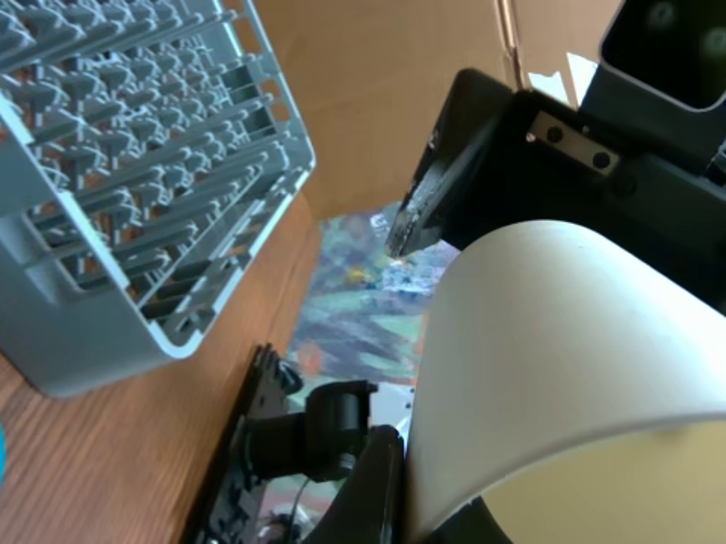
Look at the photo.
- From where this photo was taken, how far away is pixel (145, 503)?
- 42.6 centimetres
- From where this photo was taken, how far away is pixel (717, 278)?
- 15.9 centimetres
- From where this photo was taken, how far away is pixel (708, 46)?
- 13.7 centimetres
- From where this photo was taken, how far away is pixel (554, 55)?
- 75.4 centimetres
